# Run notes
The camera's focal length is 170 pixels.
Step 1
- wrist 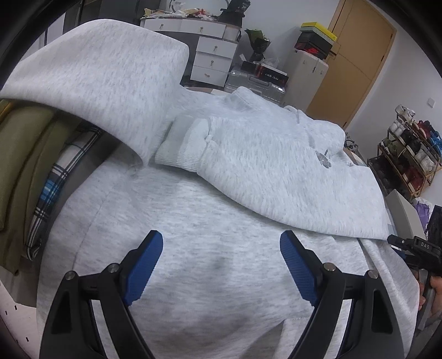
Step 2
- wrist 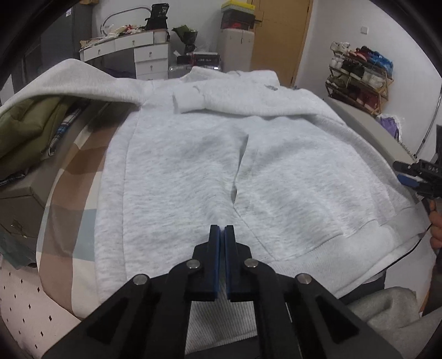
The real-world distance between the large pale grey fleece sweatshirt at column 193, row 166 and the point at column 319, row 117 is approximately 31 centimeters.
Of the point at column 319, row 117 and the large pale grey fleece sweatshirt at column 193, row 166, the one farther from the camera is the point at column 319, row 117.
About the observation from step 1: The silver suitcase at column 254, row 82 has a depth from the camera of 108 centimeters.
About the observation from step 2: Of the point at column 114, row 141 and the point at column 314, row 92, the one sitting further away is the point at column 314, row 92.
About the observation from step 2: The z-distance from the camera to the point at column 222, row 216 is 14 centimeters.
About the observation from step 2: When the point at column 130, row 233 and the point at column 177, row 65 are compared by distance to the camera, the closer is the point at column 130, row 233.
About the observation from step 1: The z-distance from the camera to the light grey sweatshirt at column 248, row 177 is 18 centimeters.
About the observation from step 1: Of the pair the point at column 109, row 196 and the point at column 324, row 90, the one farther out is the point at column 324, row 90.
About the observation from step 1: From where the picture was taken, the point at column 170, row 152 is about 18 centimeters away.
